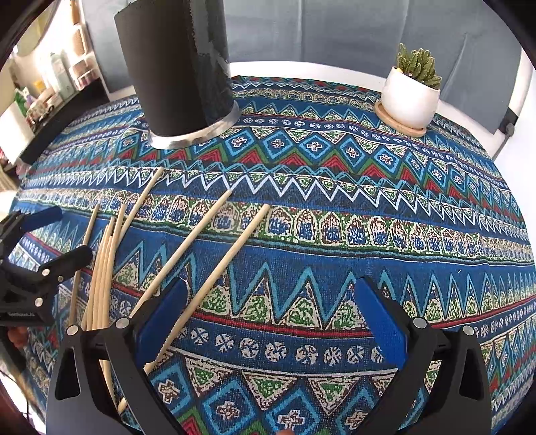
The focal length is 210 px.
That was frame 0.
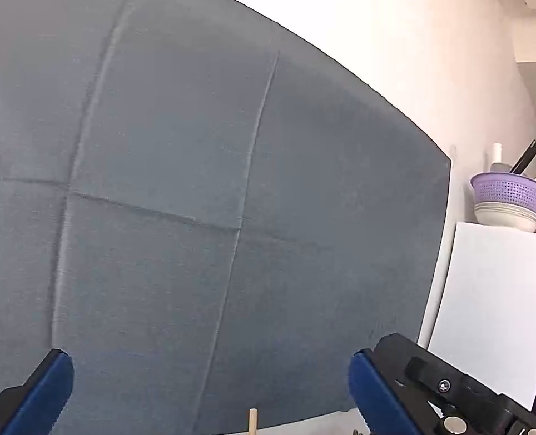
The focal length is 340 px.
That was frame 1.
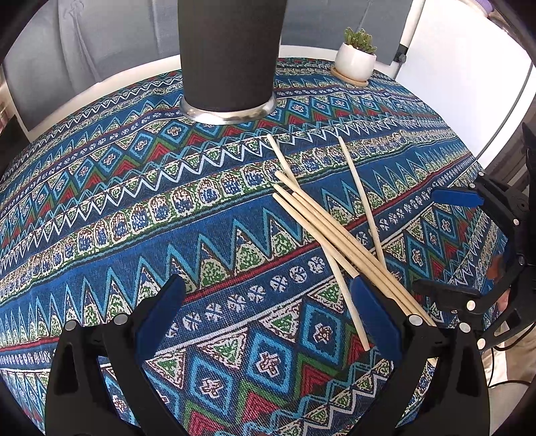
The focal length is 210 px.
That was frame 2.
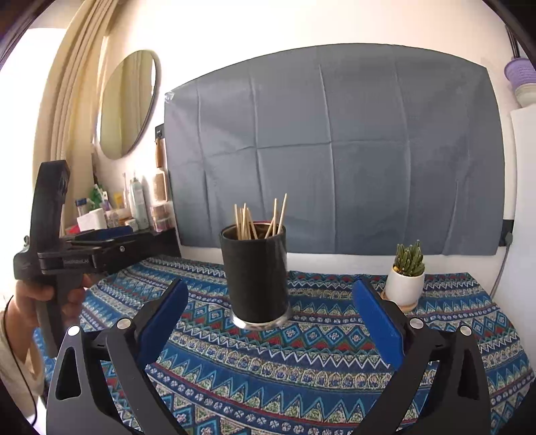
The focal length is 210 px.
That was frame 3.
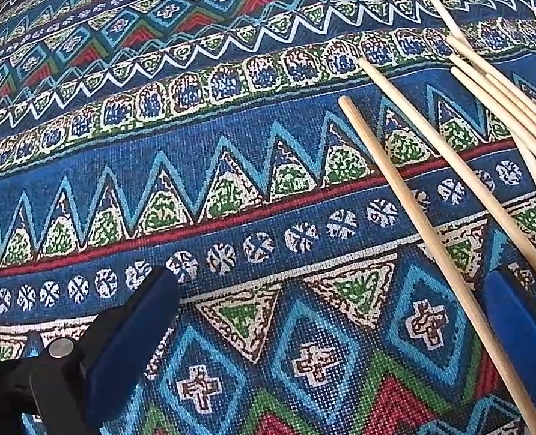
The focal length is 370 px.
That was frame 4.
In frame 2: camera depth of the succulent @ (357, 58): 264 millimetres.
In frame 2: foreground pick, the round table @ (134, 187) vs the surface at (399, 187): The round table @ (134, 187).
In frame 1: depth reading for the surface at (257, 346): 450 millimetres.
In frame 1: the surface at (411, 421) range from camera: 71 millimetres.
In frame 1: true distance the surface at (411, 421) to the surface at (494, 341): 820 millimetres.
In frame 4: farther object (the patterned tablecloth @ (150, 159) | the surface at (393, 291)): The patterned tablecloth @ (150, 159).
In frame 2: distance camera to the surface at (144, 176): 150 millimetres.
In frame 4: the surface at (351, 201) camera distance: 129 millimetres.
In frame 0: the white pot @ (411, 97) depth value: 163 millimetres.
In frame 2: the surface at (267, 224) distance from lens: 141 millimetres.
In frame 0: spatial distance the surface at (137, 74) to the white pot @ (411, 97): 288 millimetres.
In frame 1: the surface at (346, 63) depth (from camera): 525 millimetres.
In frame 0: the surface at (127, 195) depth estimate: 156 millimetres.
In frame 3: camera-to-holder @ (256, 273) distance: 296 millimetres.
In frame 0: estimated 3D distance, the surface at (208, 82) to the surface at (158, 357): 217 millimetres.
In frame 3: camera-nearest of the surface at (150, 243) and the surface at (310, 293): The surface at (310, 293).
